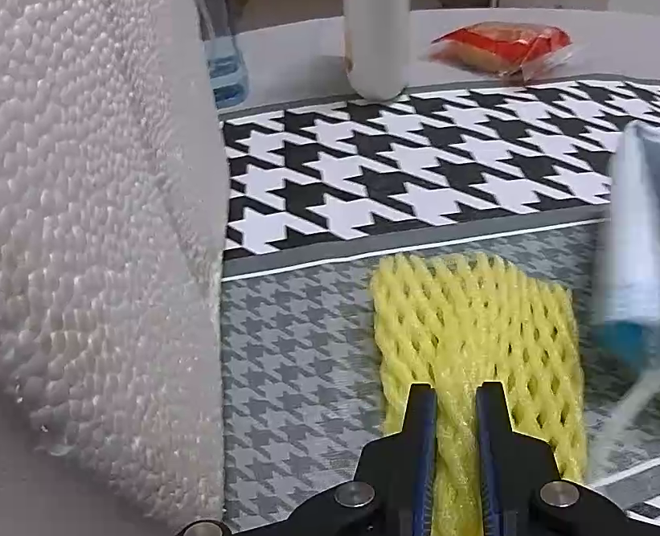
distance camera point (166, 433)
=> roughly 8.1 cm
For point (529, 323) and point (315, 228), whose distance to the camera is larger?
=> point (315, 228)
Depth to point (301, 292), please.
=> roughly 17.9 cm
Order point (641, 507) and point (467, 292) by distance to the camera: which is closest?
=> point (641, 507)
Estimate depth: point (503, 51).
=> roughly 26.8 cm
